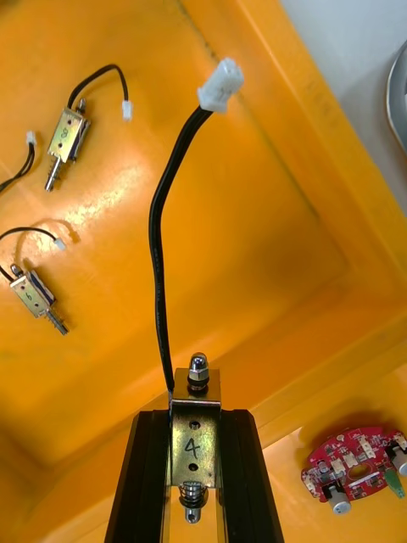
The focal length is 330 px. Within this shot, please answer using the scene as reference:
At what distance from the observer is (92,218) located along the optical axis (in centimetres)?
23.0

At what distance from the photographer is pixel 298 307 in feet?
0.810

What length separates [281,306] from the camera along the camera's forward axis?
249mm

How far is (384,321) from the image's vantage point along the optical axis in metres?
0.185

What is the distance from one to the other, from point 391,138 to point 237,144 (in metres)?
0.103

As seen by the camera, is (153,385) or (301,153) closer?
(301,153)

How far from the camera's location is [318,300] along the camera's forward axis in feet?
0.778

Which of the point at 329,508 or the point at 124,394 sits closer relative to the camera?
the point at 124,394

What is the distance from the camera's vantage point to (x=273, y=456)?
0.282m

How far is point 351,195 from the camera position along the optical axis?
0.166m

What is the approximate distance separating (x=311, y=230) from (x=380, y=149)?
0.227ft

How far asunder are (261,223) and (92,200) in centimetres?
11.7

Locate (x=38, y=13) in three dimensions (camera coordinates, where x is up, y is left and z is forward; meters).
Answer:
(0.151, 0.095, 0.199)

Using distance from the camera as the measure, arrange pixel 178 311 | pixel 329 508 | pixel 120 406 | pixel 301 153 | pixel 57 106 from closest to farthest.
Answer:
pixel 301 153 < pixel 57 106 < pixel 178 311 < pixel 120 406 < pixel 329 508

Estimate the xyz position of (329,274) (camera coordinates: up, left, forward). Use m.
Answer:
(-0.008, -0.098, 0.243)

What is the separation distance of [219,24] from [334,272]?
0.174m

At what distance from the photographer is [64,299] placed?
245 mm

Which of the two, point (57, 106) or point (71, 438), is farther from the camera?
point (71, 438)

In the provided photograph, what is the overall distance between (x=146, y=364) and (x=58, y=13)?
9.53 inches

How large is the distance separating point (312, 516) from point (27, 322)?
0.993ft

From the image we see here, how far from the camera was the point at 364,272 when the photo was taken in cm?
21.9

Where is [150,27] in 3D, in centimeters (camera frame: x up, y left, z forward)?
(14.4, 2.7, 20.1)

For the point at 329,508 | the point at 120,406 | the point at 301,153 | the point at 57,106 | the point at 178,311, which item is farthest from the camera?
the point at 329,508
